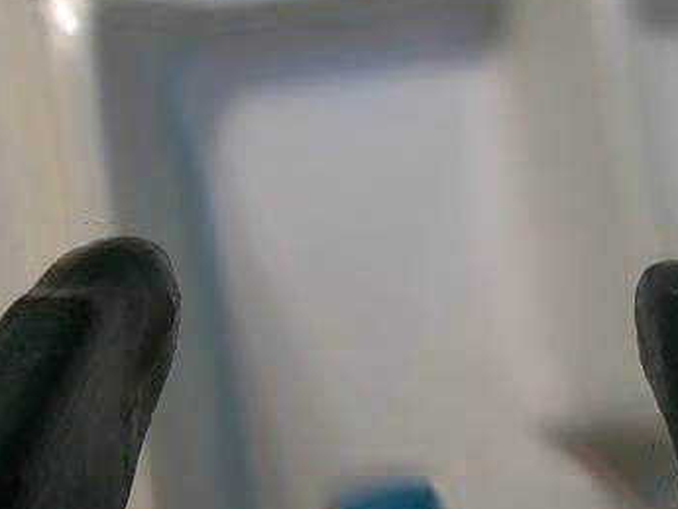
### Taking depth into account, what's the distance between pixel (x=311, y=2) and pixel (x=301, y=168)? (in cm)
4.8

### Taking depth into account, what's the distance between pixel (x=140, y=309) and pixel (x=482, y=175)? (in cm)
16.5

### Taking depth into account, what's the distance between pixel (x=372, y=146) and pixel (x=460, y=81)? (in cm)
3.3

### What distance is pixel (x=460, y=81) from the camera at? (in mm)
234

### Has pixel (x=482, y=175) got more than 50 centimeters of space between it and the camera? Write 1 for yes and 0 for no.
0

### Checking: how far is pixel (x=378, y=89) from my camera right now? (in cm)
23.4

